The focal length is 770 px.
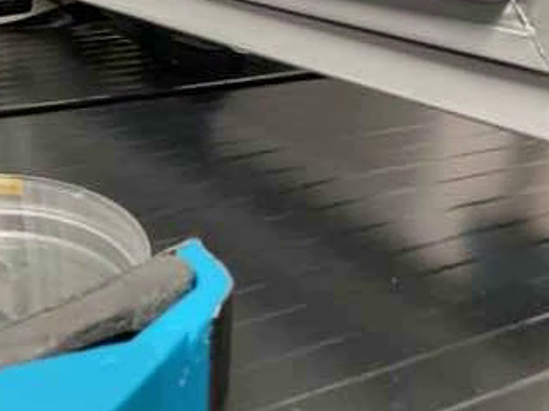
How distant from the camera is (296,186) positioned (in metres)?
0.299

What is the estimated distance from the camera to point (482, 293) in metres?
0.244

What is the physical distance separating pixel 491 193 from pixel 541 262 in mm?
51

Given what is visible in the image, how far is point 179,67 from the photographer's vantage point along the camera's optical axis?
16.79 inches

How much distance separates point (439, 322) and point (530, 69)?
0.083 metres

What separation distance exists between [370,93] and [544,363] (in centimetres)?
21.6

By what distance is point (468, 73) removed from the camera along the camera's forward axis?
26.1 centimetres

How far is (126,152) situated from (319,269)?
10.8 cm

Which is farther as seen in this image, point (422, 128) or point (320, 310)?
point (422, 128)

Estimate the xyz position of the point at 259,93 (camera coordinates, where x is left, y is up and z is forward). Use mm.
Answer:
(8, 57, 393)

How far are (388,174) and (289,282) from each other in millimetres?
96

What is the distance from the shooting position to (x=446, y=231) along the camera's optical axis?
27.8 centimetres

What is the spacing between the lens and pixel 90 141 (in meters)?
0.319

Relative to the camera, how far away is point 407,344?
0.705 ft

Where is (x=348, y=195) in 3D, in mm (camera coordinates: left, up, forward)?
(-27, 4, 297)

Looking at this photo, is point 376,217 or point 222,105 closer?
point 376,217

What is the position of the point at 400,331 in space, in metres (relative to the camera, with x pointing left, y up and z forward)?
(-0.034, -0.034, 0.220)

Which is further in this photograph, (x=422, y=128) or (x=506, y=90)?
(x=422, y=128)

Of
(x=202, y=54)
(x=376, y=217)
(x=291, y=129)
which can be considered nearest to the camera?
(x=376, y=217)

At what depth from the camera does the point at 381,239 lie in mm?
267

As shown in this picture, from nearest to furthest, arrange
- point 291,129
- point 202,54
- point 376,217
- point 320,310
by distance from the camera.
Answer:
point 320,310 < point 376,217 < point 291,129 < point 202,54

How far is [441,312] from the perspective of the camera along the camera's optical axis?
23.2 cm

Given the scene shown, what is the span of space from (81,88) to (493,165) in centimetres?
19.5
